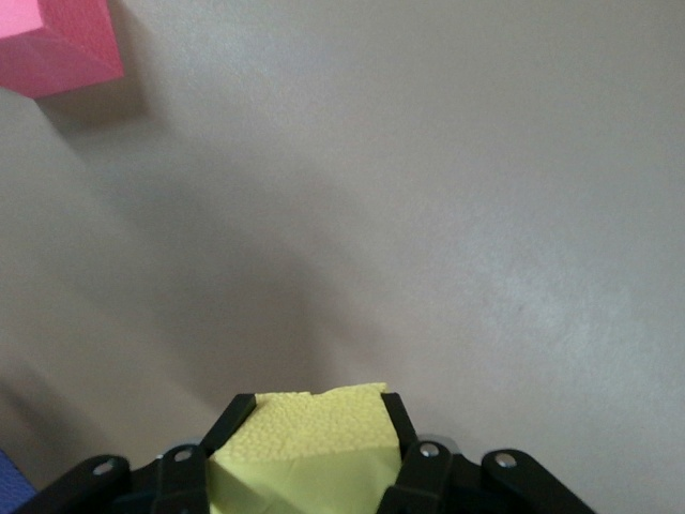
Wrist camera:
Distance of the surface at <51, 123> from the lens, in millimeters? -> ~243 mm
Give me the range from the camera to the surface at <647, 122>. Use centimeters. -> ~22.0 cm
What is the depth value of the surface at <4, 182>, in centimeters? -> ~24.6 cm
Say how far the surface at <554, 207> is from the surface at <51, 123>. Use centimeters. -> ~29.4 cm
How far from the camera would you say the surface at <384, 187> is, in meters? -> ~0.231 m
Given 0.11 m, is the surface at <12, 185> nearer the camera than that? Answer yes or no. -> No
